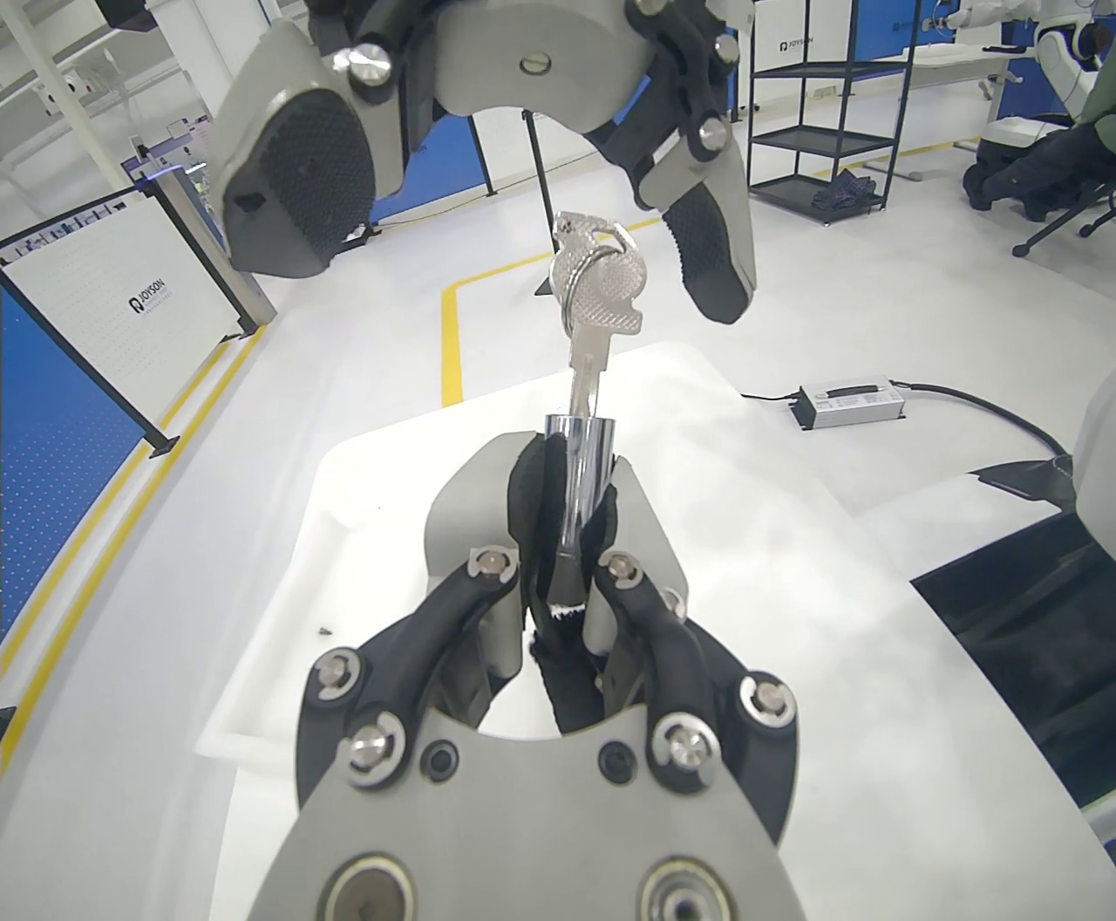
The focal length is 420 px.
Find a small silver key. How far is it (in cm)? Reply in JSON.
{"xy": [595, 279], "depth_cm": 10.4}
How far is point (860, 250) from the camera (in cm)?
191.0
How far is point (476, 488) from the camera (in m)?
0.092
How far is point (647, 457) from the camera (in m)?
0.486
